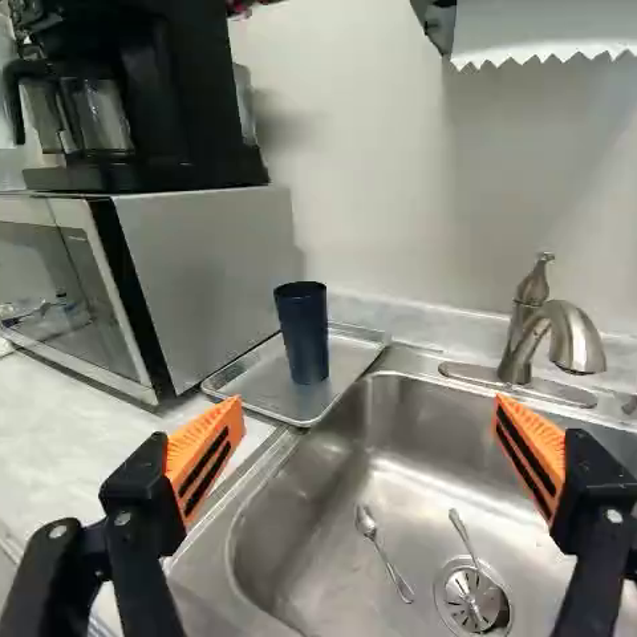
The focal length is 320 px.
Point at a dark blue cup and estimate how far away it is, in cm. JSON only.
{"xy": [301, 299], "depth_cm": 49.0}
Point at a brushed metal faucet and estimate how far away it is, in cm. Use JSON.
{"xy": [575, 352], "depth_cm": 31.3}
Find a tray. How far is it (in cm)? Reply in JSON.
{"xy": [260, 377], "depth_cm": 57.9}
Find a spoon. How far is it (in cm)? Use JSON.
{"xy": [366, 524], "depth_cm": 55.0}
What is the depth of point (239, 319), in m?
0.589
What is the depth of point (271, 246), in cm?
62.8
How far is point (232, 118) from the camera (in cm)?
52.0
